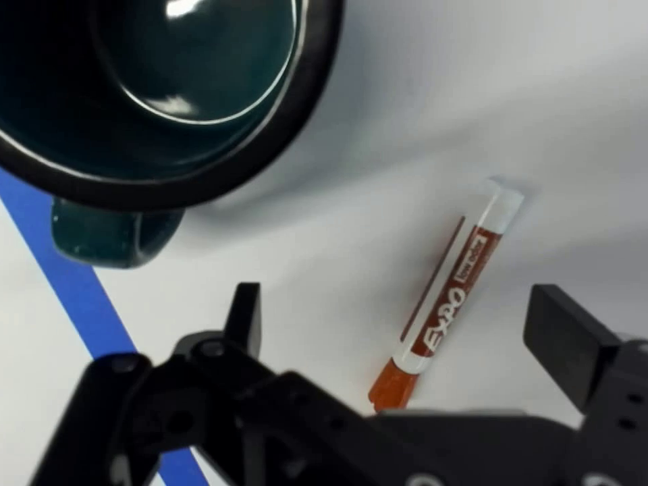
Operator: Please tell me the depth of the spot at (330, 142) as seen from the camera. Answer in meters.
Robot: 0.205 m
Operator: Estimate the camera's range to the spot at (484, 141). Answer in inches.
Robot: 8.1 in
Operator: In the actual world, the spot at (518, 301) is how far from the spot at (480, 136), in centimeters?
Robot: 7.9 cm
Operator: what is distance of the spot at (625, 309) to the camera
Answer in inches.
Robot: 9.2 in
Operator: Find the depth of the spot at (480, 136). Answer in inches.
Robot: 8.1 in
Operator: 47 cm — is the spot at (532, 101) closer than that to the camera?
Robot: yep
